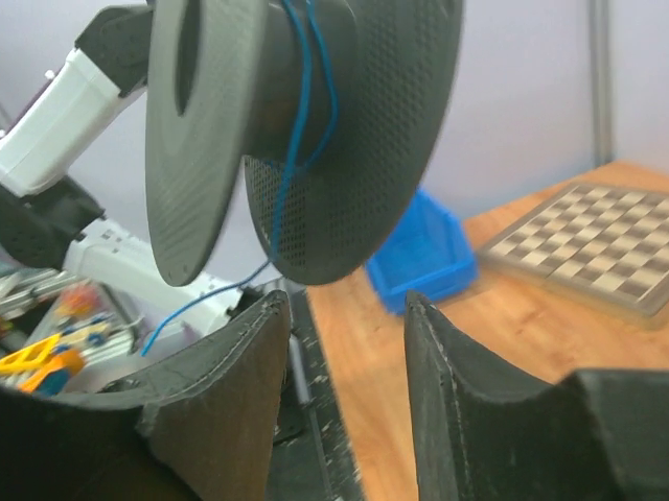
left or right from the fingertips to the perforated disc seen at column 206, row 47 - Left.
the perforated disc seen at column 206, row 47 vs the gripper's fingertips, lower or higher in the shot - Higher.
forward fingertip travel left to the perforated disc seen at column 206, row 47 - 7 centimetres.
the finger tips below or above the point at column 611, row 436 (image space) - Above.
